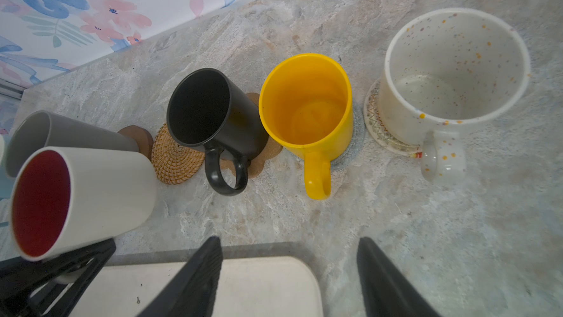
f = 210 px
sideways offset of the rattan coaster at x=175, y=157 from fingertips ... Left 17.3 cm
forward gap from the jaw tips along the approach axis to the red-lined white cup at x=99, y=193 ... 8.0 cm
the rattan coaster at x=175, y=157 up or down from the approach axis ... Down
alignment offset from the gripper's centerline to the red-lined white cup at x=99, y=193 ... Left 16.0 cm, down 4.3 cm
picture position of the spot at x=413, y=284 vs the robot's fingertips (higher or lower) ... Lower
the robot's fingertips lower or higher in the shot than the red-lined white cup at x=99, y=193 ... Lower
